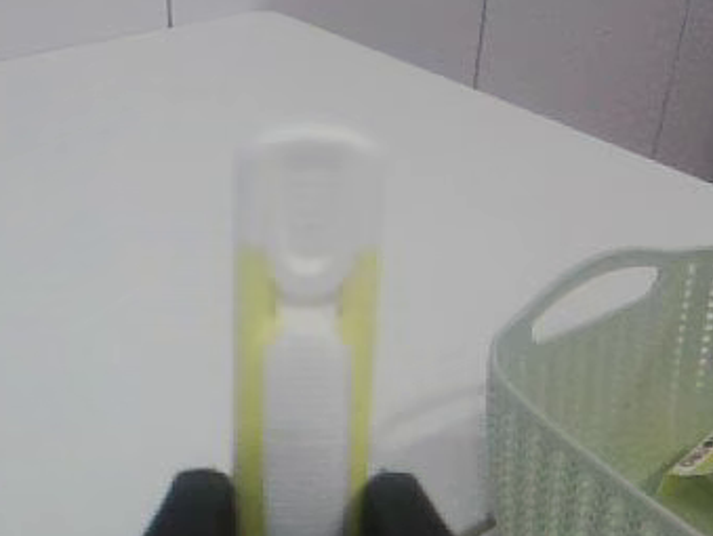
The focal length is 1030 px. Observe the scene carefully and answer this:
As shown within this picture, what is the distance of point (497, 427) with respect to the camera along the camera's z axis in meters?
0.34

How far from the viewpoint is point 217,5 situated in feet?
3.10

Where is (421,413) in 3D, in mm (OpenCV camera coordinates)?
(29, 64, 461)

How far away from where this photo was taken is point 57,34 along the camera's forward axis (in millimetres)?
855

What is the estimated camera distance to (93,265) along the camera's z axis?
21.86 inches

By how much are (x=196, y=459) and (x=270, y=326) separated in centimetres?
33.5

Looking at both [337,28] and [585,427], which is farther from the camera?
[337,28]

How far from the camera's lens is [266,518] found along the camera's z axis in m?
0.11

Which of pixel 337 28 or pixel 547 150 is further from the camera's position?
pixel 337 28

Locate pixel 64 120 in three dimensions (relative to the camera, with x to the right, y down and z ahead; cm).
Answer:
(-20.9, -10.6, 72.8)

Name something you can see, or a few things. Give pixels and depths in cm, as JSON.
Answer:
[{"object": "knife", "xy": [299, 438], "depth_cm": 10.5}]

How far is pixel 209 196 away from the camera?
24.95 inches

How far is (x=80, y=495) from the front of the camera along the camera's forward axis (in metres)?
0.40

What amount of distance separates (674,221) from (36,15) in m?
0.53

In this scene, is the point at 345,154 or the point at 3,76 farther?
the point at 3,76

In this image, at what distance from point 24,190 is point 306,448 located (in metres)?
0.57

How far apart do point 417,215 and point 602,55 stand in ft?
2.69

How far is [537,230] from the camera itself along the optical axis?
2.017 ft
